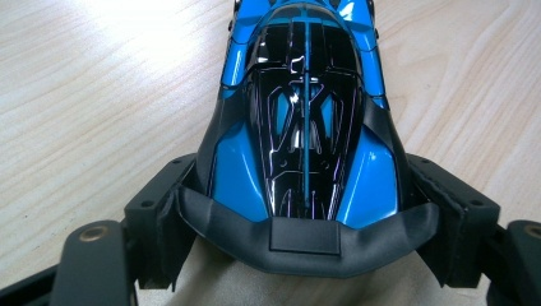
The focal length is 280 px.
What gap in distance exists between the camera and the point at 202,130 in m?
0.122

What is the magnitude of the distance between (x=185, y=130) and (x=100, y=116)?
0.136 feet

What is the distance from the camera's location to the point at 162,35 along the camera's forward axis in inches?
6.10

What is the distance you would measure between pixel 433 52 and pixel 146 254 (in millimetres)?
164

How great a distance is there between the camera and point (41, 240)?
0.322ft

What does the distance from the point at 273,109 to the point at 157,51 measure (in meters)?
0.100

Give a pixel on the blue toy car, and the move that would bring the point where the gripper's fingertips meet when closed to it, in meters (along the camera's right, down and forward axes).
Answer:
(304, 128), offset (0.000, -0.014, -0.036)

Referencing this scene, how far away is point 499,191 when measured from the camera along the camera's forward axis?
0.355 feet

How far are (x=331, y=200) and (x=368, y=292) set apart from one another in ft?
0.142

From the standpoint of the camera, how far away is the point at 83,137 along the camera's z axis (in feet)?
0.395

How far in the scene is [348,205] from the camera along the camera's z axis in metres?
0.069

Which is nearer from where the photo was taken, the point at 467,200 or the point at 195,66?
the point at 467,200

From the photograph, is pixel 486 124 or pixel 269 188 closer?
pixel 269 188

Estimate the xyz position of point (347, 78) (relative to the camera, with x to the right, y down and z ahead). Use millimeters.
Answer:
(24, -23, 85)

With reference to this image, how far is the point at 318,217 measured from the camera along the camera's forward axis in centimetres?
6.8

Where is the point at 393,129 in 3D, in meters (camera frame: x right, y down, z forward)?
(0.036, -0.007, 0.082)

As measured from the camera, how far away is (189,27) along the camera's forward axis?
158 millimetres
